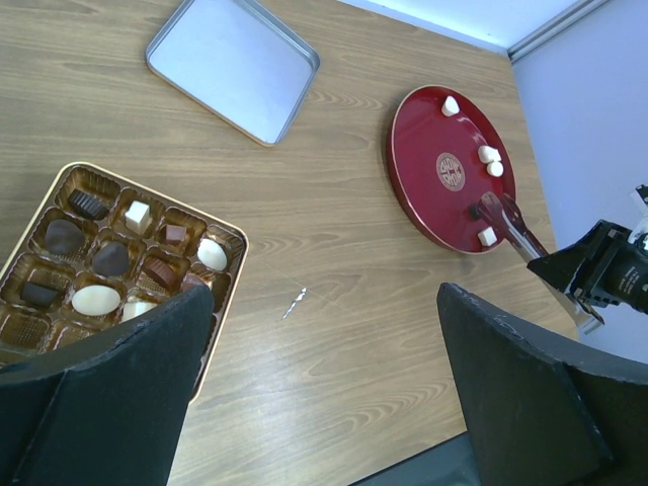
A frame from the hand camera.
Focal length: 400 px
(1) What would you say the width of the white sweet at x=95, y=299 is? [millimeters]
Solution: Roughly 28 millimeters
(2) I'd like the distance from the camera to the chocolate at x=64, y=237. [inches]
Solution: Roughly 13.9 inches
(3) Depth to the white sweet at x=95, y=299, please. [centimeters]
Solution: Roughly 36.0 centimeters
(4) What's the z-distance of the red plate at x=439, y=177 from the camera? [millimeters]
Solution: Roughly 674 millimeters
